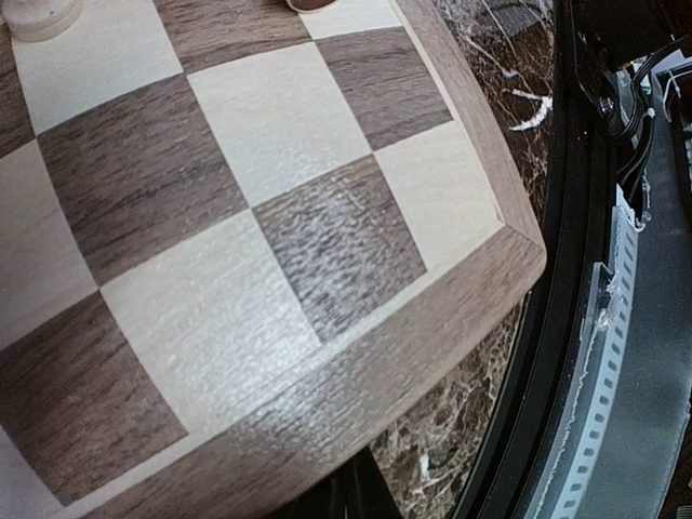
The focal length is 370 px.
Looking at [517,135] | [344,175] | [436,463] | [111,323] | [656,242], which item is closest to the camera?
[111,323]

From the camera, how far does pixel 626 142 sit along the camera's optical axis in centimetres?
21.5

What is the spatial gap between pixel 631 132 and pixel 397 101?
0.265m

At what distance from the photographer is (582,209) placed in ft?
0.561

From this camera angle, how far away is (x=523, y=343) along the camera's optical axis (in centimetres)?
13.7

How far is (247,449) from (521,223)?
93mm

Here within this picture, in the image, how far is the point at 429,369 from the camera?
82 millimetres

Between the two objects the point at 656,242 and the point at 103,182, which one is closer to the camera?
the point at 103,182

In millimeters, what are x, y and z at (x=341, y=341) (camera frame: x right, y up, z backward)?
(1, -16, -73)

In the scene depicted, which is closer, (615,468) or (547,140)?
(547,140)

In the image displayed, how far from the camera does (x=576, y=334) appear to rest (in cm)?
15.8

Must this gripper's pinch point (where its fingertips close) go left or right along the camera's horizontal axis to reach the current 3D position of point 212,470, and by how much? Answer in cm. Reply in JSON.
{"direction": "left", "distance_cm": 2.6}

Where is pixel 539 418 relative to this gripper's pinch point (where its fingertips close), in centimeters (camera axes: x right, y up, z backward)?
(9.0, -1.8, -4.9)

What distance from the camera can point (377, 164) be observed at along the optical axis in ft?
0.259

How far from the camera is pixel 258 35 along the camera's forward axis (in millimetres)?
69

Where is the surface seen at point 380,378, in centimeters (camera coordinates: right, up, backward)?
(0.9, -2.5, -7.6)

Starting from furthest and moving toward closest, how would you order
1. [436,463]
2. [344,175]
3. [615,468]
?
[615,468], [436,463], [344,175]

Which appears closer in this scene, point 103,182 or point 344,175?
point 103,182

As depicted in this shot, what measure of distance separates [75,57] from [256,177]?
0.046 m

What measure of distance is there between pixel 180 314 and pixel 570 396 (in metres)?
0.180

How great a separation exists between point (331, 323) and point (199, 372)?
2.7 cm

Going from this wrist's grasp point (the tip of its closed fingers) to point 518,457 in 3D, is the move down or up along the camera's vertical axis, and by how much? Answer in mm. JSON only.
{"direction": "down", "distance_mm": 33}

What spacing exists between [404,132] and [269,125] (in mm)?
32

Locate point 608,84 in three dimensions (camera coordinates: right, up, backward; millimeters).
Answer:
(192, 124, -193)

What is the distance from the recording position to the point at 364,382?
7.5cm

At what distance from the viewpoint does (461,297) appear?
0.284ft

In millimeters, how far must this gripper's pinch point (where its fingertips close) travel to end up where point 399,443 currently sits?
23
